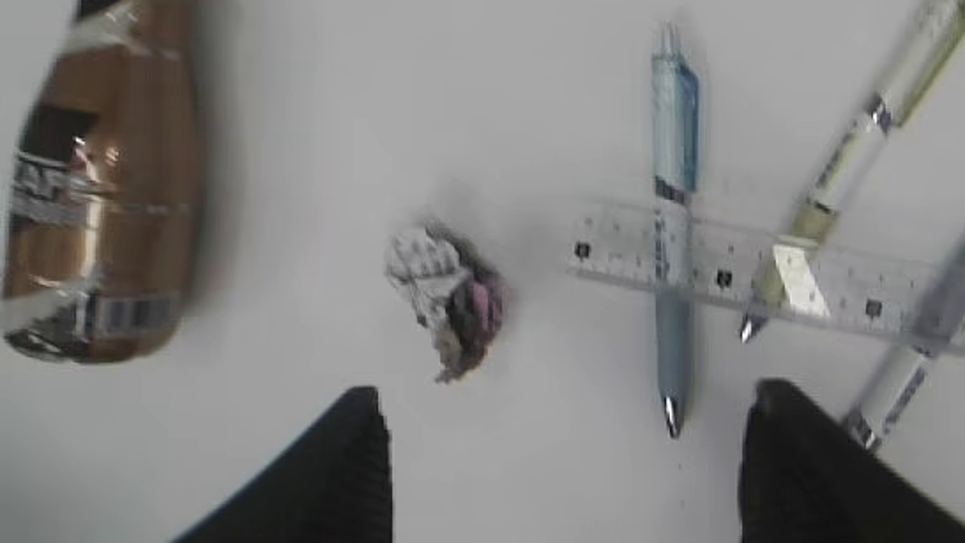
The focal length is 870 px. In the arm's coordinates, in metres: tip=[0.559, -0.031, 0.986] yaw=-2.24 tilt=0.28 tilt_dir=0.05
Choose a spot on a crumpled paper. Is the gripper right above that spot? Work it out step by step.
Crumpled paper: at (446, 299)
Spot straight below the gripper: (651, 186)
Offset right in the image: about -0.069 m
Offset up in the image: about -0.038 m
Image right, in the arm's axes = (cos(yaw), sin(yaw)) = (cos(-2.24), sin(-2.24)) = (-0.620, -0.784)
Image up, in the arm's axes = (-sin(yaw), cos(yaw)) = (0.784, -0.620)
Move = offset right * image right + offset up * image up = -0.069 * (-0.620, -0.784) + (-0.038) * (0.784, -0.620) = (0.013, 0.078) m
Goal = tip + move = (0.559, -0.031) + (0.013, 0.078) = (0.572, 0.047) m
Distance to move = sqrt(0.013^2 + 0.078^2) = 0.079 m
Lined up (within 0.02 m)? 0.079 >= 0.02, so no
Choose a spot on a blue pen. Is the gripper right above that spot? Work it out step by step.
Blue pen: at (672, 227)
Spot straight below the gripper: (651, 186)
Offset right in the image: about 0.007 m
Offset up in the image: about -0.014 m
Image right, in the arm's axes = (cos(yaw), sin(yaw)) = (cos(-2.24), sin(-2.24)) = (-0.620, -0.784)
Image up, in the arm's axes = (-sin(yaw), cos(yaw)) = (0.784, -0.620)
Move = offset right * image right + offset up * image up = 0.007 * (-0.620, -0.784) + (-0.014) * (0.784, -0.620) = (-0.015, 0.003) m
Goal = tip + move = (0.559, -0.031) + (-0.015, 0.003) = (0.544, -0.028) m
Distance to move = sqrt((-0.015)^2 + 0.003^2) = 0.015 m
Lined up (within 0.02 m)? 0.015 < 0.02, so yes
